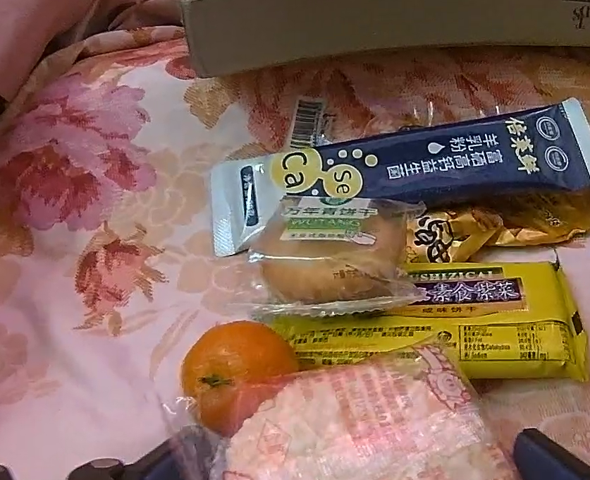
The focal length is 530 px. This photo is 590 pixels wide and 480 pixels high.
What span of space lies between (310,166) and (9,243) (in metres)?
0.157

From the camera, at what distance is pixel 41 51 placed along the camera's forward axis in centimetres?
27.0

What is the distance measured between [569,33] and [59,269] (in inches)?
10.52

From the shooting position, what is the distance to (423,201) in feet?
0.695

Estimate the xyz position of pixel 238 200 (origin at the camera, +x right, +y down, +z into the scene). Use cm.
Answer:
(-2.5, -1.8, 22.8)

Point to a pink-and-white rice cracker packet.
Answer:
(371, 475)

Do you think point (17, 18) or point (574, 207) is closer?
point (574, 207)

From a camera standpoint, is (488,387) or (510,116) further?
(510,116)

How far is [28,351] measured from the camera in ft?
0.639

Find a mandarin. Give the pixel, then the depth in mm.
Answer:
(233,369), 141 mm

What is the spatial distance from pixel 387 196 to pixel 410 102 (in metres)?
0.066

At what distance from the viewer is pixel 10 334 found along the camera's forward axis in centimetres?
20.2

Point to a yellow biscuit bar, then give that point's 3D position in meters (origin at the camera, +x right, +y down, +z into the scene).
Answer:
(469,320), at (0.055, 0.025, 0.159)

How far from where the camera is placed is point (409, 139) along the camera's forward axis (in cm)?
22.2

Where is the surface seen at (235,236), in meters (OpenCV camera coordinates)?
(-0.025, -0.002, 0.222)

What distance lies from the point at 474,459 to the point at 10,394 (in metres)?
0.167

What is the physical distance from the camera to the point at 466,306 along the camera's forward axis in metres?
0.165

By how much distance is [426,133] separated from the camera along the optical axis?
22.2 centimetres

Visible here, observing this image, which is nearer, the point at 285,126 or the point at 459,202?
the point at 459,202

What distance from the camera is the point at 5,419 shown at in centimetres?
16.4

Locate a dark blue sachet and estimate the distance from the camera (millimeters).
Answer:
[427,164], 215 millimeters
